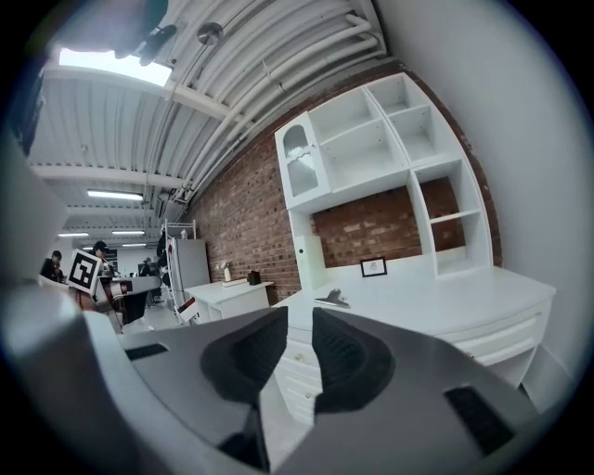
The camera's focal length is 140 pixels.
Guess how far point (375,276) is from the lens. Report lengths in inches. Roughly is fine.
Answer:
roughly 31 in
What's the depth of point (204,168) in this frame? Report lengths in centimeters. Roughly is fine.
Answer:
roughly 184 cm
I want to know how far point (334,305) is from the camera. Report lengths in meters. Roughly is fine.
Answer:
roughly 0.51 m
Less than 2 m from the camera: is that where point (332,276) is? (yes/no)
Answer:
yes
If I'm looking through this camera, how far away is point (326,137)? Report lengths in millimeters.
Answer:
roughly 929 mm
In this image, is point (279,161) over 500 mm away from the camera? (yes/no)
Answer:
yes
